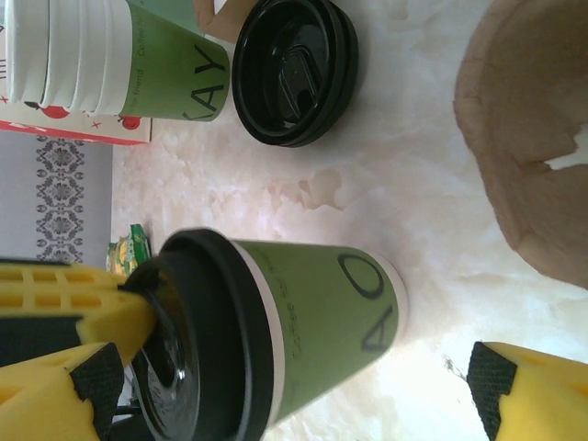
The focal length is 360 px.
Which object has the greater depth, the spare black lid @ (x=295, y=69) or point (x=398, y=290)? That would be the spare black lid @ (x=295, y=69).
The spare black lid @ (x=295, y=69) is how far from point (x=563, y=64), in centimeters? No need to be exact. Roughly 14 centimeters in a straight line.
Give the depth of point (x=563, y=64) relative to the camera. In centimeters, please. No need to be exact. I'd say 13 centimeters.
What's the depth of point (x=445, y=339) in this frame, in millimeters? Approximately 177 millimeters.
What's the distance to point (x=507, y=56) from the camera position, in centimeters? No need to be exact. It's about 12 centimeters away.
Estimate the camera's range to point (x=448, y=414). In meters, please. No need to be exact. Estimated at 0.18 meters.
